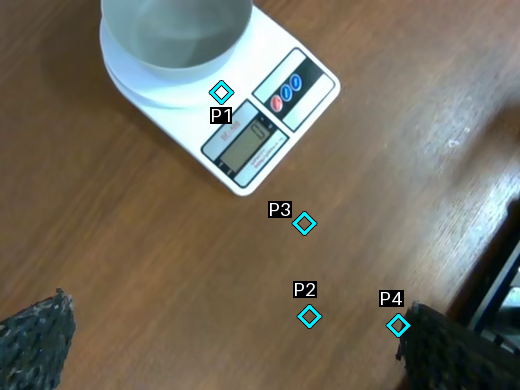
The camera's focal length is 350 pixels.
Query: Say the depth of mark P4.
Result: Close to 34 centimetres.
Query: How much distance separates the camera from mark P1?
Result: Approximately 32 centimetres.
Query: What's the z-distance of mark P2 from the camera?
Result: The depth is 33 centimetres.
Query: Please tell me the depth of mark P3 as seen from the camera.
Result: Depth: 34 centimetres.
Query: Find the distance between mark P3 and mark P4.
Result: My estimate is 13 centimetres.
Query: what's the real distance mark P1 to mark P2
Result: 22 centimetres or so.
